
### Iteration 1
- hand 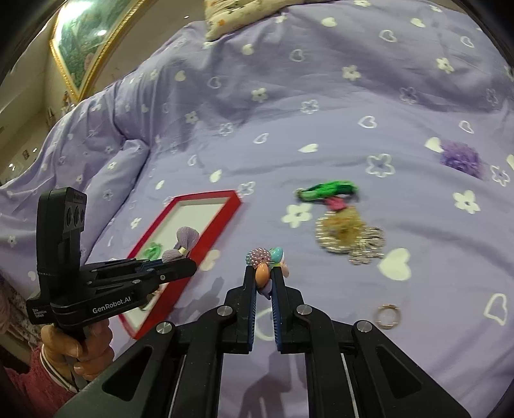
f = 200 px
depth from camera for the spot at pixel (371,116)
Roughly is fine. About 32 cm.
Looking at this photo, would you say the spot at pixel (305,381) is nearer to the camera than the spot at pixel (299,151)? Yes.
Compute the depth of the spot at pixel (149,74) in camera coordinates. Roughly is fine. About 49 cm.

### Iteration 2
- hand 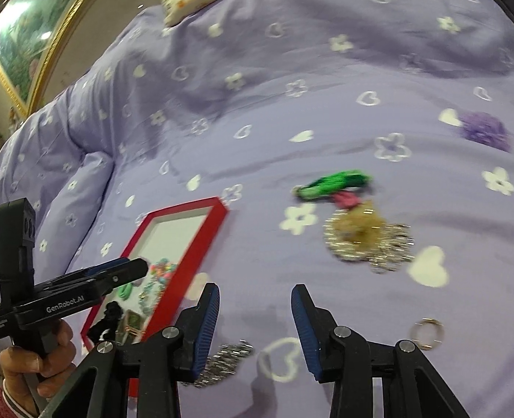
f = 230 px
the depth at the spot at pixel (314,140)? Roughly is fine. About 31 cm.
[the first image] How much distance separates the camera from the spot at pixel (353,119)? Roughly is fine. About 34 cm.
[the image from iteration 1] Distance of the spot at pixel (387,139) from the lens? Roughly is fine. About 28 cm.
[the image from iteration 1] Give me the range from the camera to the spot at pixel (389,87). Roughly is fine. About 29 cm.
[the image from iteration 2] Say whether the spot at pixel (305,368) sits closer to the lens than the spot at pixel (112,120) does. Yes.
